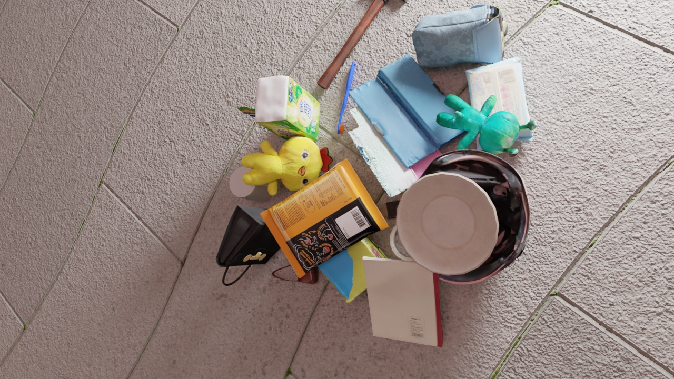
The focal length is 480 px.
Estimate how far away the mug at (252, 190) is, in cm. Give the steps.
Edges: (229, 185), (267, 185)
Real size across the line of sight ≈ 9.2 cm
Size in the image = 267 − 229 = 38 px
Distance from the camera = focal length × real size ÷ size in the image = 480 × 9.2 ÷ 38 = 116.2 cm
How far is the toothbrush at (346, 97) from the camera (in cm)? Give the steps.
Edges: (353, 60), (339, 134)
Real size across the line of sight ≈ 17.9 cm
Size in the image = √((353 − 339)² + (134 − 60)²) = 75 px
Distance from the camera = focal length × real size ÷ size in the image = 480 × 17.9 ÷ 75 = 114.6 cm
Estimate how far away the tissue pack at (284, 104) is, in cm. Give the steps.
Edges: (256, 88), (318, 132)
Real size across the line of sight ≈ 17.6 cm
Size in the image = √((318 − 256)² + (132 − 88)²) = 76 px
Distance from the camera = focal length × real size ÷ size in the image = 480 × 17.6 ÷ 76 = 111.2 cm
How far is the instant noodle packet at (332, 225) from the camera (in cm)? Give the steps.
Edges: (278, 245), (367, 191)
Real size across the line of sight ≈ 21.5 cm
Size in the image = √((367 − 278)² + (245 − 191)²) = 104 px
Distance from the camera = focal length × real size ÷ size in the image = 480 × 21.5 ÷ 104 = 99.2 cm
